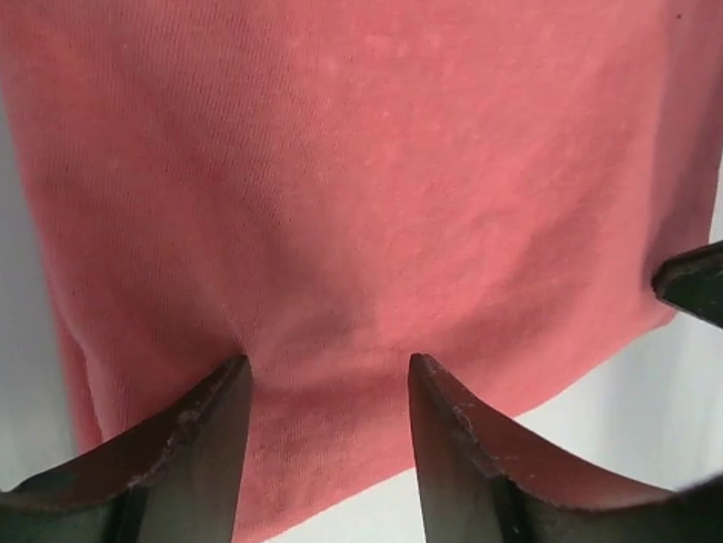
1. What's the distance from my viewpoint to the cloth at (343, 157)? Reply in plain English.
The cloth at (343, 157) sits about 13.8 centimetres away.
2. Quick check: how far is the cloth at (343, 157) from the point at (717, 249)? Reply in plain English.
roughly 16.0 centimetres
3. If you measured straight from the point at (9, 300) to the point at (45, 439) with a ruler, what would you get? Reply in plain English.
I get 3.1 centimetres.
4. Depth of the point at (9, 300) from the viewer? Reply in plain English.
About 11.0 centimetres.
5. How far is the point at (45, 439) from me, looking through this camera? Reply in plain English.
12.0 centimetres, roughly.
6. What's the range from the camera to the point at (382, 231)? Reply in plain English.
Its depth is about 15.2 centimetres.
